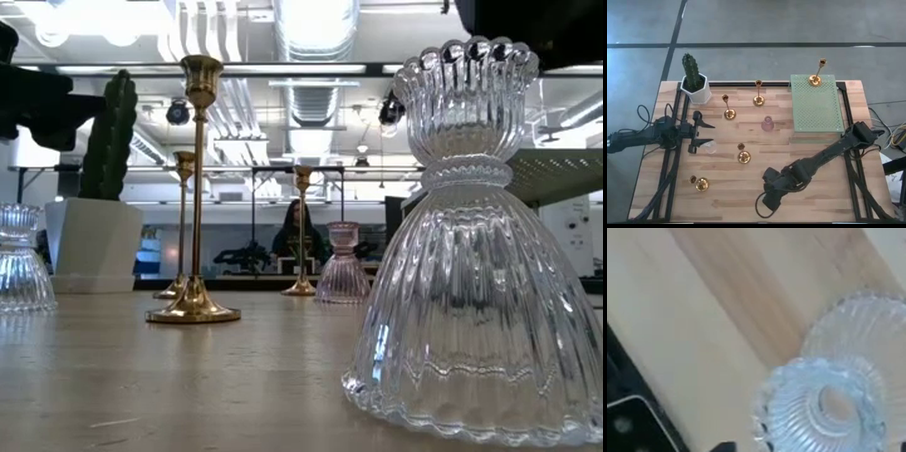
[request] The point at (668,266) — depth? Reply in plain English.
[reply] 24.4 cm.
[request] I'm wondering how far the point at (813,325) is from the point at (668,266). Reply in plain English.
[reply] It comes to 8.4 cm.
[request] The small dark box at (618,448) — depth? Reply in plain English.
[reply] Looks like 21.7 cm.
[request] Please identify which of the point at (846,344) and the point at (692,321) is nearest the camera. Reply in plain English.
[reply] The closer one is the point at (846,344).
[request] the point at (813,325) or the point at (671,317) nearer to camera
Reply in plain English.
[reply] The point at (813,325) is in front.
[request] Can you tell how far the point at (743,315) is from the camera? Reply in plain English.
[reply] 22.9 cm.
[request] Next, the distance between the small dark box at (618,448) and the point at (692,321). Reply in plain English.
[reply] About 7.3 cm, straight-line.
[request] Kindly provide the distance between the point at (846,344) and the point at (743,406). Reply in plain English.
[reply] I get 6.4 cm.
